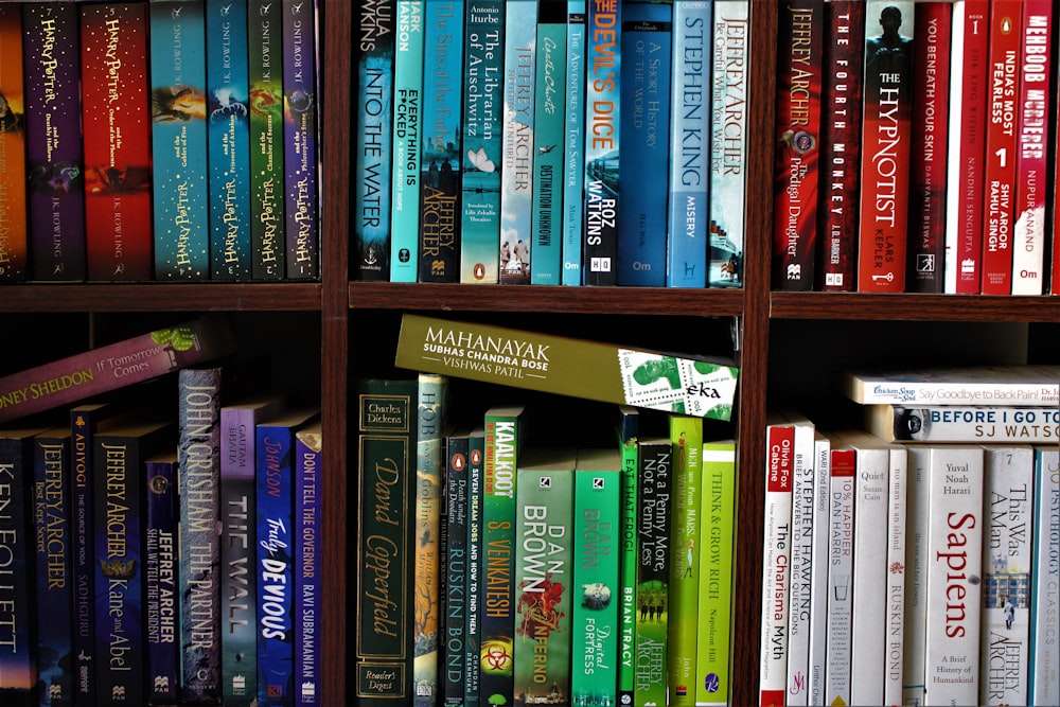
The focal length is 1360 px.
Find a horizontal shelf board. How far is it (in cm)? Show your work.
Position in the image: (544, 298)
Edge pixels: (350, 295), (741, 304)
Size in pixels = √((741 − 350)² + (304 − 295)²) = 391 px
Actual size ≈ 26.1 cm
Distance = focal length × actual size ÷ size in pixels = 1360 × 26.1 ÷ 391 = 90.8 cm
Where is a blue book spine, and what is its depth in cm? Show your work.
Position in the image: (549, 148)
Edge pixels: (545, 284), (551, 2)
Size in pixels = √((551 − 545)² + (284 − 2)²) = 282 px
Actual size ≈ 18.9 cm
Distance = focal length × actual size ÷ size in pixels = 1360 × 18.9 ÷ 282 = 91.1 cm
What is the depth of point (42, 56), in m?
0.93
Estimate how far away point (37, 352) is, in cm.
104.7
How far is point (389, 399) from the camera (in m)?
0.92
